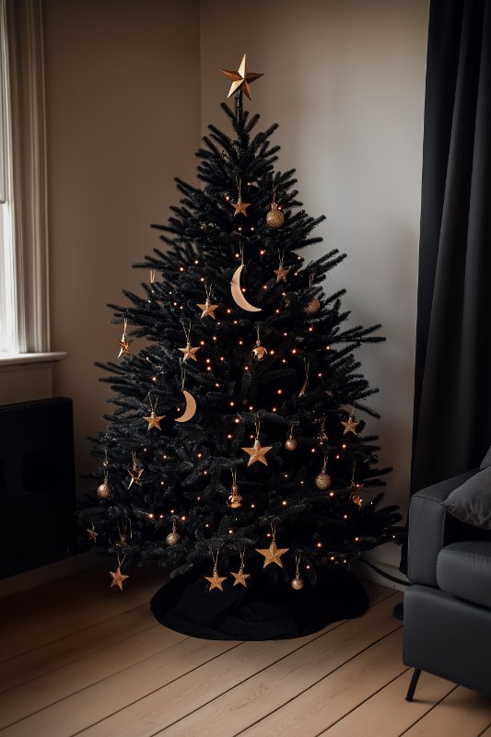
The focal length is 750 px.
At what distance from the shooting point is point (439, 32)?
251 cm

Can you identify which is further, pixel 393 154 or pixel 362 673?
pixel 393 154

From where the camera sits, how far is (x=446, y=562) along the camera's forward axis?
6.47 feet

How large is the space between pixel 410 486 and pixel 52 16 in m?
2.17

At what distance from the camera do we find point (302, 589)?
2645 millimetres

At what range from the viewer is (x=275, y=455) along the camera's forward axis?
2.27 metres

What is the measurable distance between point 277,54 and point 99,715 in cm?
251

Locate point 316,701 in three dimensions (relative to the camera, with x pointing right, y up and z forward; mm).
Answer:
(198, -928, 2104)

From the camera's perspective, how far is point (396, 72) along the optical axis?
8.98 ft

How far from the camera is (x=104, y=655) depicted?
2348mm

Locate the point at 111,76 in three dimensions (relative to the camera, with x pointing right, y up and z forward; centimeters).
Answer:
(-53, 116, 299)

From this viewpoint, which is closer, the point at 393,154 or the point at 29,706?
the point at 29,706

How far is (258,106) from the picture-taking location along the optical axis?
10.4 feet

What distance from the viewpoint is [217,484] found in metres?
2.29

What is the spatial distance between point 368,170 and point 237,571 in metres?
1.54

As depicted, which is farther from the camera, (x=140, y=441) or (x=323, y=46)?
(x=323, y=46)

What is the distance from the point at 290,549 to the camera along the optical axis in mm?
2352

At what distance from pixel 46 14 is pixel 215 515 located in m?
1.90

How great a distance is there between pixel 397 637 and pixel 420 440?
0.65m

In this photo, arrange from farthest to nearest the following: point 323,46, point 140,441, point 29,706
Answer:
point 323,46 → point 140,441 → point 29,706

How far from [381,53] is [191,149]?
3.09 ft

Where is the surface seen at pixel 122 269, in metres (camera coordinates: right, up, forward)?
(-0.50, 0.40, 3.08)

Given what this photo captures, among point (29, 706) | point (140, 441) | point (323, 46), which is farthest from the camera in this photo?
point (323, 46)
